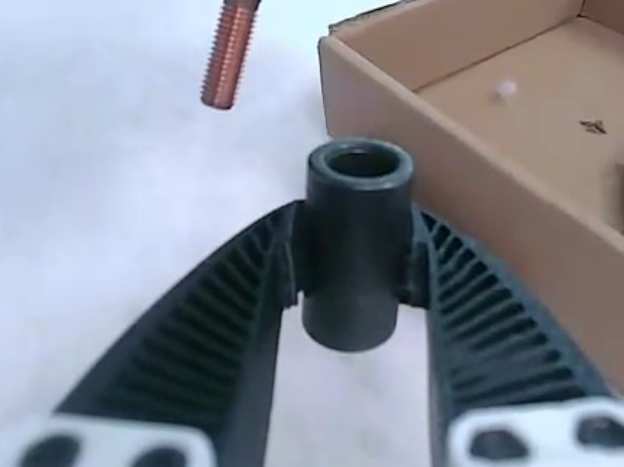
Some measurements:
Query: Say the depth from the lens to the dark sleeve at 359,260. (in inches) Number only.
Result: 4.5
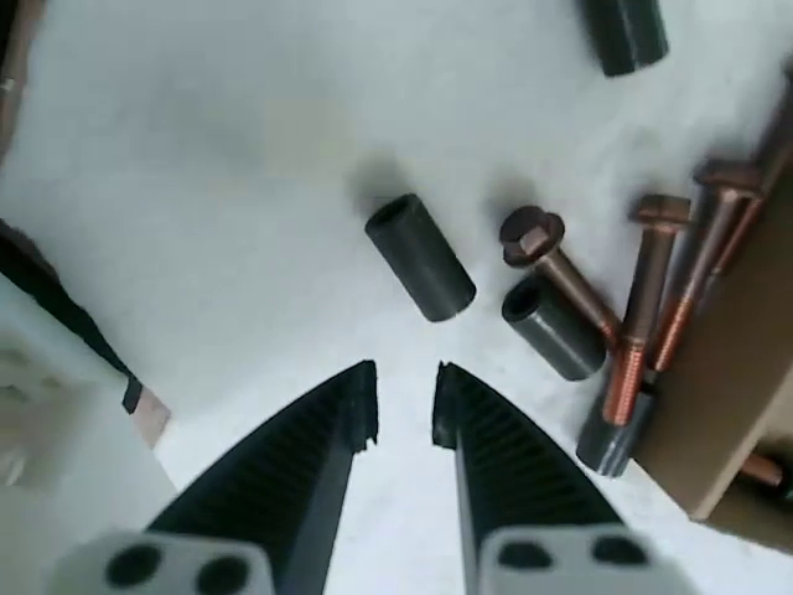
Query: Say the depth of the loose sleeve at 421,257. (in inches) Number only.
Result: 6.3
